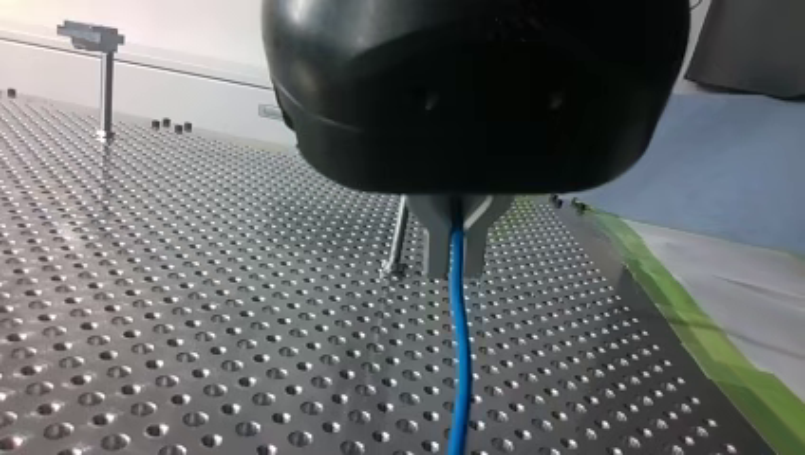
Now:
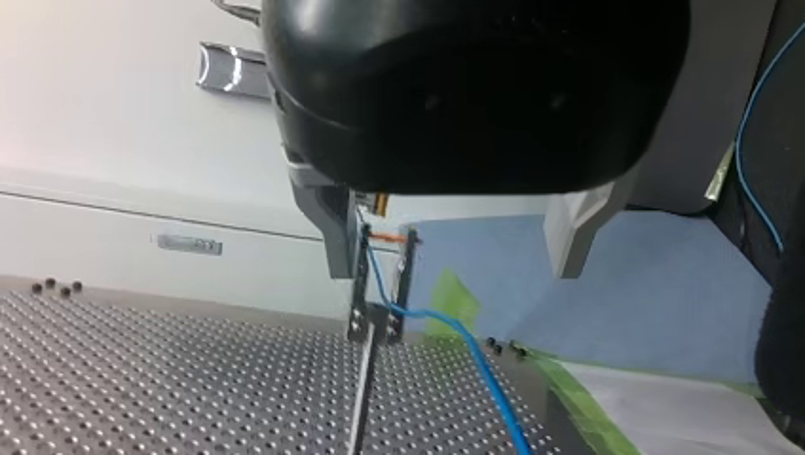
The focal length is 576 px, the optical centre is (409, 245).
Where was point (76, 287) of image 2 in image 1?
[187, 126]
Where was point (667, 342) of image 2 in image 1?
[741, 218]
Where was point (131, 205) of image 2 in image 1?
[233, 75]
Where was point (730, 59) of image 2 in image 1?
out of view
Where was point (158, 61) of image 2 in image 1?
out of view
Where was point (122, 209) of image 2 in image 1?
[225, 78]
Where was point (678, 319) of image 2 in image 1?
[757, 198]
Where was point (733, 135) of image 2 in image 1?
out of view
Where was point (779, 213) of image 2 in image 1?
out of view
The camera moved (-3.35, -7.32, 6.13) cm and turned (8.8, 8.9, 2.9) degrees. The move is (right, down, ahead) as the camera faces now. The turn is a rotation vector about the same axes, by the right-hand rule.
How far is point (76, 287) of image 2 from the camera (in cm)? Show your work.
Same point in image 1: (187, 126)
Lens distortion: small
Corrected for the turn = (187, 126) rotated by (-8.8, -8.9, -2.9) degrees = (78, 225)
Disparity in y = 225 − 287 = -62 px
Pixels from centre = 225 − 245 = -20 px
Depth = (focal length × move down − pixels from centre × move ahead) / disparity = (576 × (-7.32) − (-20) × 6.13) / (-62) = (-4216.32 − (-122.6)) / (-62) = -4093.72 / (-62) = 66.0 cm
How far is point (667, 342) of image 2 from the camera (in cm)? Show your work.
Same point in image 1: (741, 218)
Lens distortion: small
Corrected for the turn = (741, 218) rotated by (-8.8, -8.9, -2.9) degrees = (632, 292)
Disparity in y = 292 − 342 = -50 px
Pixels from centre = 292 − 245 = 47 px
Depth = (focal length × move down − pixels from centre × move ahead) / disparity = (576 × (-7.32) − 47 × 6.13) / (-50) = (-4216.32 − 288.11) / (-50) = -4504.43 / (-50) = 90.1 cm
